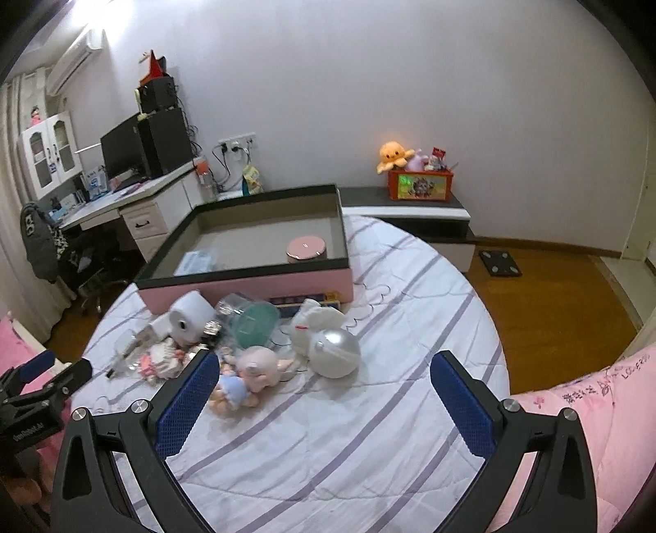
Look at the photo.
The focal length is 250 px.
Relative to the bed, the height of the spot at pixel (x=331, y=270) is 4.4cm.
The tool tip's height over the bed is 9.2cm.
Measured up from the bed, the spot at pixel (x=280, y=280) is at 3.8cm.
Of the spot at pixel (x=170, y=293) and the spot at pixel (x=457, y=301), the spot at pixel (x=457, y=301) is lower.
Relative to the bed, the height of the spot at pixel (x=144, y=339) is 3.0cm.
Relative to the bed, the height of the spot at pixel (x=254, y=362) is 3.2cm.
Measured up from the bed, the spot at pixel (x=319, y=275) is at 4.0cm.
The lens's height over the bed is 20.3cm.
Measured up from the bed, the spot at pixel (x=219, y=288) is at 3.7cm.
